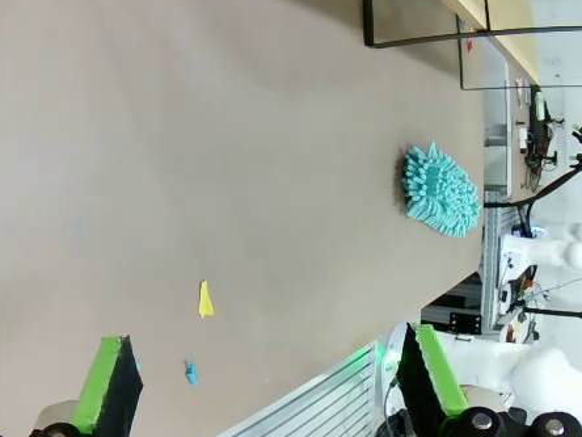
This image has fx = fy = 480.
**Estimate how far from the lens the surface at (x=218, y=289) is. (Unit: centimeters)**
The z-distance from the camera to the surface at (x=218, y=289) is 39.6 cm.

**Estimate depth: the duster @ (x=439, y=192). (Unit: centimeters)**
Seen from the camera, the duster @ (x=439, y=192) lies at a depth of 69.2 cm.

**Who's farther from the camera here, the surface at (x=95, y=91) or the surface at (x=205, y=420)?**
Between the surface at (x=205, y=420) and the surface at (x=95, y=91), the one that lies farther from the camera is the surface at (x=205, y=420).

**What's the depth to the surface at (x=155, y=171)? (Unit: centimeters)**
Looking through the camera, the surface at (x=155, y=171) is about 33.7 cm away.

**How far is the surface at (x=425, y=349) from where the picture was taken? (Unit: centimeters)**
From the lens, the surface at (x=425, y=349) is about 12.2 cm away.

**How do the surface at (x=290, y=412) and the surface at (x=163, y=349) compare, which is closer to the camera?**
When the surface at (x=290, y=412) and the surface at (x=163, y=349) are compared by distance to the camera, the closer is the surface at (x=163, y=349).

